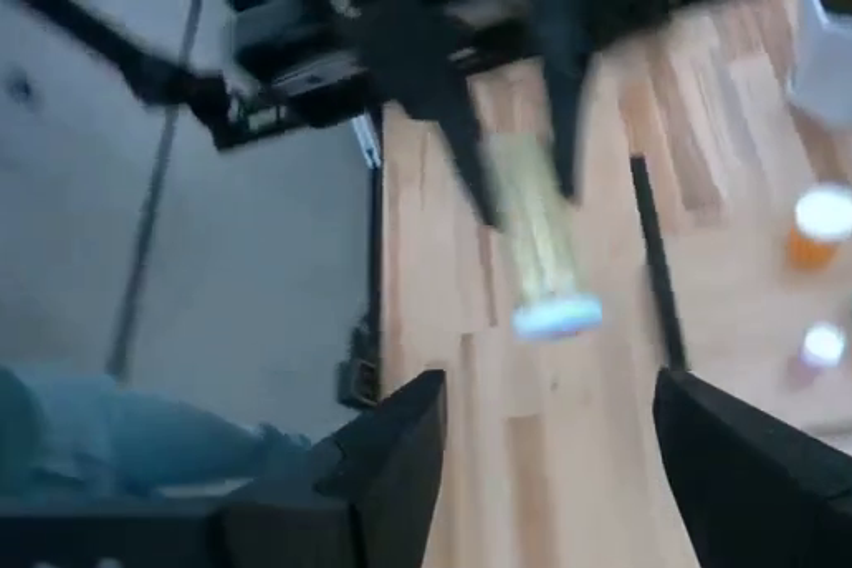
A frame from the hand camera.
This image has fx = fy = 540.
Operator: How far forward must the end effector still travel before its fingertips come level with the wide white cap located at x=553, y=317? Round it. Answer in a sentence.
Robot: The gripper's remaining advance to be level with the wide white cap located at x=553, y=317 is 5 centimeters.
